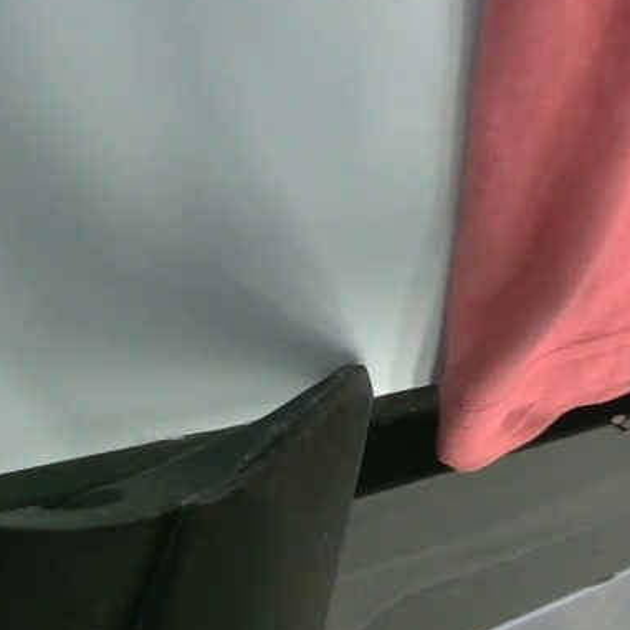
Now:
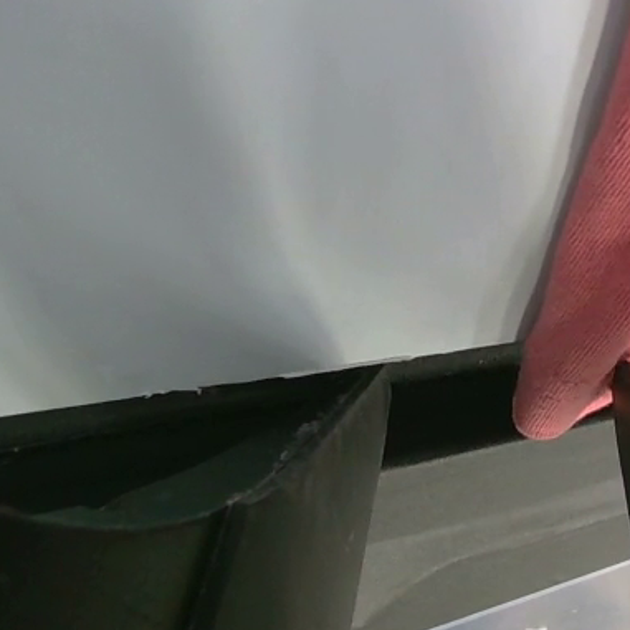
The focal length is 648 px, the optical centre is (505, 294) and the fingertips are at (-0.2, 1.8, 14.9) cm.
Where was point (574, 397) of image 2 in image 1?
[487, 426]
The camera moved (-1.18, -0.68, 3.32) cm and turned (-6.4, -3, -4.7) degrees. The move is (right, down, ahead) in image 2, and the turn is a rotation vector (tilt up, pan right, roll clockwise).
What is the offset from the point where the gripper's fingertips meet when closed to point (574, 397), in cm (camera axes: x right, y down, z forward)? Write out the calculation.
Match in image 1: (487, 426)
Lens distortion: small
With the camera's turn undone = (487, 426) rotated by (6.4, 3, 4.7) degrees = (513, 352)
Parallax in x = 513 - 574 = -61 px
Pixels from centre = 513 - 505 = 8 px
Depth = (focal length × move right - pixels from centre × move ahead) / parallax = (648 × (-1.18) - 8 × 3.32) / (-61) = (-764.64 - 26.56) / (-61) = -791.2 / (-61) = 13.0 cm
Right of the camera = (x - centre x) × depth / focal length = (574 - 505) × 13.0 / 648 = 1.4 cm
Down from the camera = (y - centre y) × depth / focal length = (397 - 294) × 13.0 / 648 = 2.1 cm
From the fingertips = (right, down, depth) - fingertips = (1.4, 2.1, 13.0) - (-0.2, 1.8, 14.9) = (1.6, 0.3, -1.9) cm
Is that point where the fingertips would close? maybe
